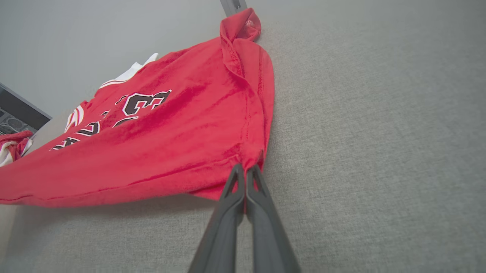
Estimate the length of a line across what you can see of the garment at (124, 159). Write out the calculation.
True span ≈ 28.1 cm
Endpoints: (41, 205), (273, 80)
Span in the image = √((273 - 41)² + (205 - 80)²) = 264 px
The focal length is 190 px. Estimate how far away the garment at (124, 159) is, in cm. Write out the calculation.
Distance from the camera = focal length · true span / span in the image = 190 · 28.1 / 264 = 20.2 cm
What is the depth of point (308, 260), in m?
0.107
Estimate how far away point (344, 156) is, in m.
0.129
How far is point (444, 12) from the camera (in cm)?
17.6
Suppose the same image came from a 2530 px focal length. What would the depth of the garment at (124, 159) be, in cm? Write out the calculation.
Distance from the camera = focal length · true span / span in the image = 2530 · 28.1 / 264 = 269.3 cm
